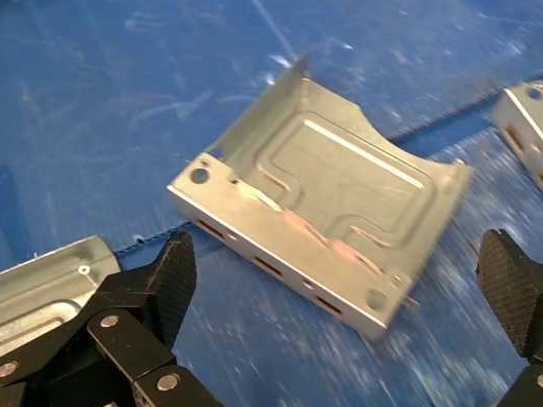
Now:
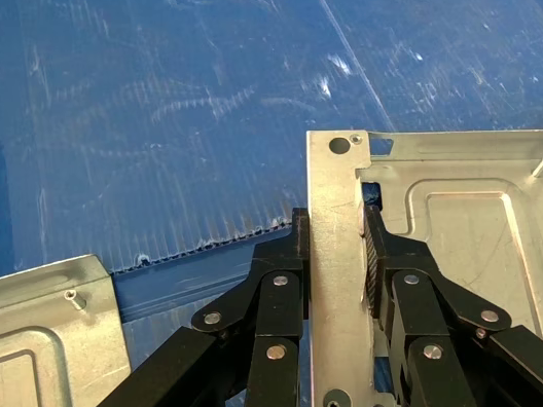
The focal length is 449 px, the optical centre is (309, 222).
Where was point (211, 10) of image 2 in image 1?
[167, 30]
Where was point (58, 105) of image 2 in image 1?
[49, 126]
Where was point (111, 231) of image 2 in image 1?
[109, 220]
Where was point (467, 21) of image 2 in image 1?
[387, 10]
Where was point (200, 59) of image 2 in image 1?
[162, 72]
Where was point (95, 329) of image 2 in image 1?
hidden
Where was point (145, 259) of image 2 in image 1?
[139, 238]
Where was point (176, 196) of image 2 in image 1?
[158, 187]
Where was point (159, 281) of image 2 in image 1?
[153, 253]
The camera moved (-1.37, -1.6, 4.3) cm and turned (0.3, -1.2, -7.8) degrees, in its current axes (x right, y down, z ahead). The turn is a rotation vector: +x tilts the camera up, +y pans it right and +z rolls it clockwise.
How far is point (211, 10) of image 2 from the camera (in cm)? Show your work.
In image 1: (167, 30)
Lens distortion: small
With the camera's turn undone = (167, 30) rotated by (-0.3, 1.2, 7.8) degrees = (204, 17)
Disparity in x = 204 - 211 = -7 px, too small to triangulate
Depth ≈ 24.1 cm
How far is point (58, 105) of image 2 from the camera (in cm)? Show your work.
In image 1: (49, 126)
Lens distortion: small
With the camera's turn undone = (49, 126) rotated by (-0.3, 1.2, 7.8) degrees = (77, 96)
Disparity in x = 77 - 58 = 19 px
Pixels from centre = 77 - 309 = -232 px
Depth = (focal length × move right - pixels from centre × move ahead) / disparity = (449 × (-1.37) - (-232) × 4.3) / 19 = (-615.13 - (-997.6)) / 19 = 382.47 / 19 = 20.1 cm
